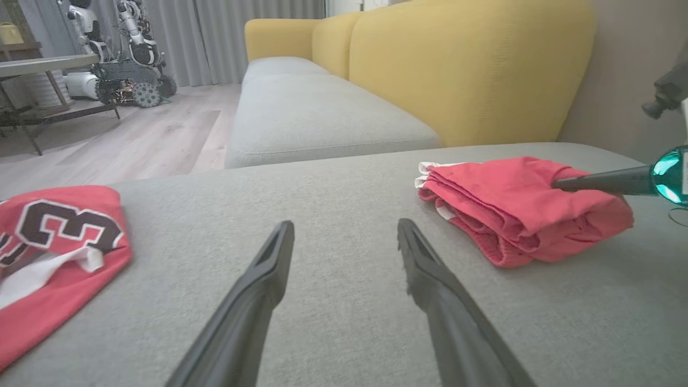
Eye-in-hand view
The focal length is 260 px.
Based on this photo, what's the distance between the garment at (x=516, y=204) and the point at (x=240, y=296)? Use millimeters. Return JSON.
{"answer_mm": 231}
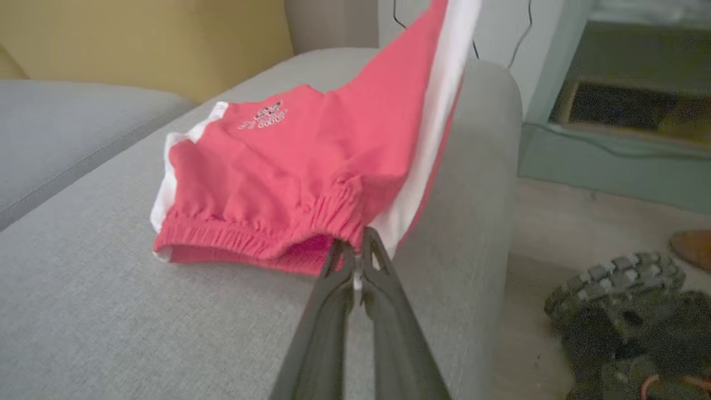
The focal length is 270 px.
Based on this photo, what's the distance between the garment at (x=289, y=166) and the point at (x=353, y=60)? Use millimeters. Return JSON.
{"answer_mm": 414}
